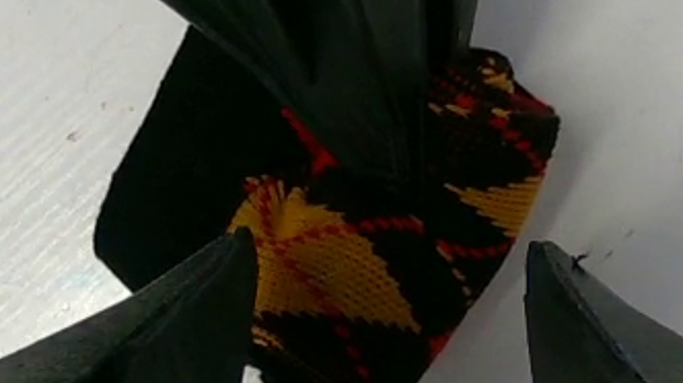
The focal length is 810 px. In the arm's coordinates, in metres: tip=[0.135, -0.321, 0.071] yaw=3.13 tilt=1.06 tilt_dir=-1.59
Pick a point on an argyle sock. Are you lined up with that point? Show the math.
Argyle sock: pixel (385, 248)
Where the gripper would land if it went straight down: (391, 264)
Offset right in the picture ≈ -0.001 m
Offset up in the picture ≈ 0.004 m
Picture right, in the arm's axes = (cos(yaw), sin(yaw)) = (cos(3.13), sin(3.13)) = (-1.000, 0.012)
Picture up, in the arm's axes = (-sin(yaw), cos(yaw)) = (-0.012, -1.000)
Move = offset right · picture right + offset up · picture up = -0.001 · (-1.000, 0.012) + 0.004 · (-0.012, -1.000) = (0.001, -0.004) m
Goal = tip + move = (0.135, -0.321) + (0.001, -0.004) = (0.136, -0.325) m
Length of the move = √(0.001² + (-0.004)²) = 0.004 m
Lined up (within 0.02 m)? 0.004 < 0.02, so yes
